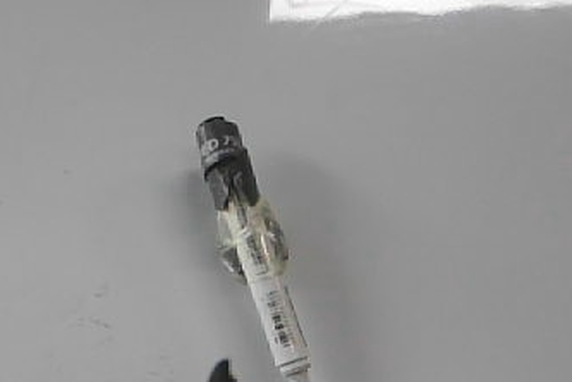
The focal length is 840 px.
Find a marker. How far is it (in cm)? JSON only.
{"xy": [248, 231], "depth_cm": 36.2}
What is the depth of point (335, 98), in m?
0.401
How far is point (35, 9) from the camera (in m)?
0.413
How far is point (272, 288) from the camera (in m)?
0.358
